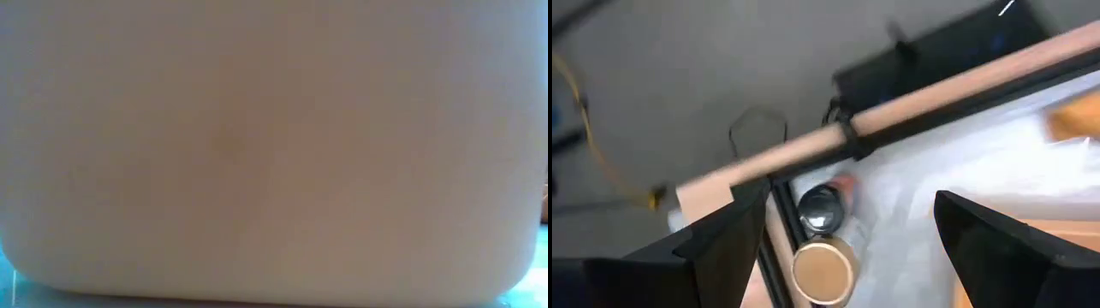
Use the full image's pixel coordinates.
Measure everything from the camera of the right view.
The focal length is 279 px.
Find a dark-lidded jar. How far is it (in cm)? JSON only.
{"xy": [820, 208], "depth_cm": 25.2}
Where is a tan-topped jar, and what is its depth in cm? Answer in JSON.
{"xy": [823, 272], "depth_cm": 25.4}
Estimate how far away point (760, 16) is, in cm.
129.1
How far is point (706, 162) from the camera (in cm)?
141.1
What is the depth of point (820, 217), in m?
0.25
